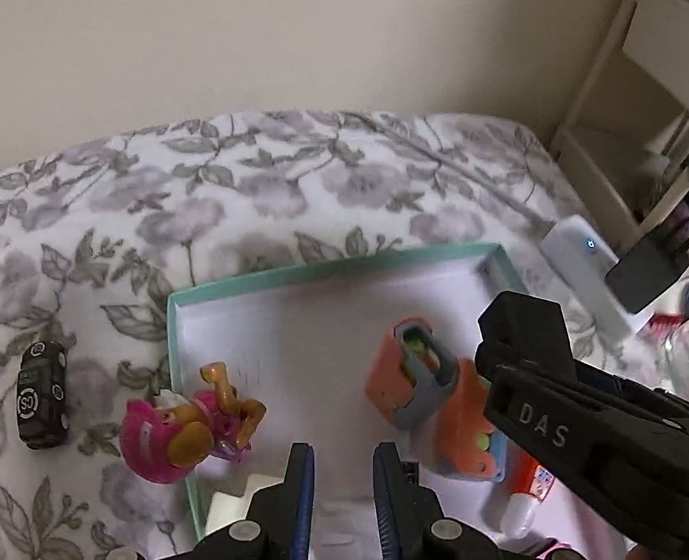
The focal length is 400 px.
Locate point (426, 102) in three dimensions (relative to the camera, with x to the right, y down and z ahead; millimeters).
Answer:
(96, -217, 440)

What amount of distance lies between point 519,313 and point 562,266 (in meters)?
0.164

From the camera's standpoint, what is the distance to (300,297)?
0.255m

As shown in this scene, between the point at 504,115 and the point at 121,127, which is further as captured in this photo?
the point at 504,115

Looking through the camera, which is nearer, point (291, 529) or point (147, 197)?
point (291, 529)

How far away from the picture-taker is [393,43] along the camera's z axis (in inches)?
14.87

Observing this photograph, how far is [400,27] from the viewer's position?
14.30 inches

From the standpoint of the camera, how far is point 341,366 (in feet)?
0.765

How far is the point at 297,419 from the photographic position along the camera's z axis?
0.693 feet

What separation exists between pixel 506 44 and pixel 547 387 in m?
0.444

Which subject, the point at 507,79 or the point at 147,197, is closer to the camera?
the point at 147,197

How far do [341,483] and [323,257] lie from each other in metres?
0.154

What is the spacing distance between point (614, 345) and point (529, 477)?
0.530ft

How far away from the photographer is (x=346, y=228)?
0.989ft

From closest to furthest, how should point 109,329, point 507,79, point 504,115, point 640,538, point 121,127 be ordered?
1. point 640,538
2. point 109,329
3. point 121,127
4. point 507,79
5. point 504,115

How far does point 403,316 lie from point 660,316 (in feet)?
0.933

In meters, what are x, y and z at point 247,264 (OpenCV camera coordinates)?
(-0.067, -0.012, 0.272)

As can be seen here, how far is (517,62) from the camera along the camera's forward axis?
0.407 meters

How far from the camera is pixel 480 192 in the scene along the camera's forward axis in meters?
0.351

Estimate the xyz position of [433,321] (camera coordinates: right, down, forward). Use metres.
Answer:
(0.059, 0.027, 0.260)

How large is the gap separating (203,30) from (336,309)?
0.307 metres

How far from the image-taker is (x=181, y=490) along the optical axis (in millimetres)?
181

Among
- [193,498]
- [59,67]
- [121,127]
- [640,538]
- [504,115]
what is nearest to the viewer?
[640,538]
